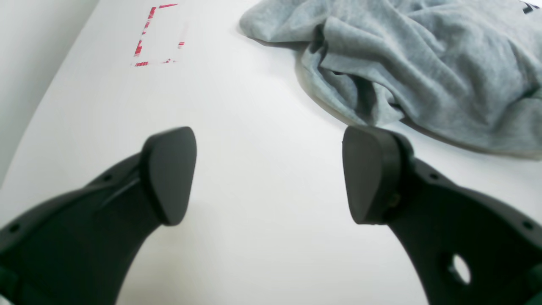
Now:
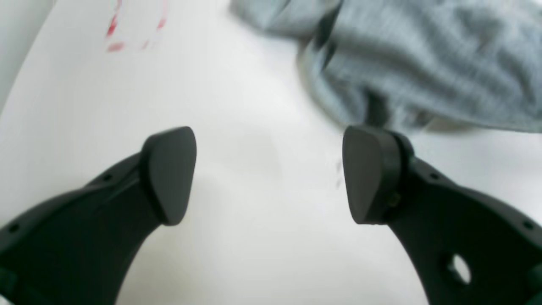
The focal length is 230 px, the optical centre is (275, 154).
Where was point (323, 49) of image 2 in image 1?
[318, 51]
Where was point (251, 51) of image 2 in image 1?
[257, 59]
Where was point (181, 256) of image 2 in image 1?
[200, 226]
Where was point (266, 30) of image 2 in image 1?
[270, 41]
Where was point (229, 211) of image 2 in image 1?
[241, 186]
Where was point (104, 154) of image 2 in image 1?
[132, 147]
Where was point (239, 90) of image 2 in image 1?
[247, 89]
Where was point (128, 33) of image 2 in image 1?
[152, 52]
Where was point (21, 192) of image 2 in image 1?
[58, 182]
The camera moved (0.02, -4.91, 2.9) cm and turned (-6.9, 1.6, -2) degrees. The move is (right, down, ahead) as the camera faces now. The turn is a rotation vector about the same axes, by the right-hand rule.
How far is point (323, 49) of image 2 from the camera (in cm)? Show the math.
Match in image 1: (318, 51)
Lens distortion: small
With the camera's turn undone = (318, 51) rotated by (6.9, -1.6, 2) degrees = (318, 18)
Parallax in y = 18 - 49 = -31 px
Pixels from centre = 18 - 154 = -136 px
Depth = (focal length * move down - pixels from centre * move ahead) / parallax = (230 * (-4.91) - (-136) * 2.9) / (-31) = (-1129.3 - (-394.4)) / (-31) = -734.9 / (-31) = 23.7 cm
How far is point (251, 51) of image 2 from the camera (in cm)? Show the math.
Match in image 1: (257, 59)
Lens distortion: small
With the camera's turn undone = (257, 59) rotated by (6.9, -1.6, 2) degrees = (253, 24)
Parallax in y = 24 - 51 = -27 px
Pixels from centre = 24 - 154 = -130 px
Depth = (focal length * move down - pixels from centre * move ahead) / parallax = (230 * (-4.91) - (-130) * 2.9) / (-27) = (-1129.3 - (-377)) / (-27) = -752.3 / (-27) = 27.9 cm
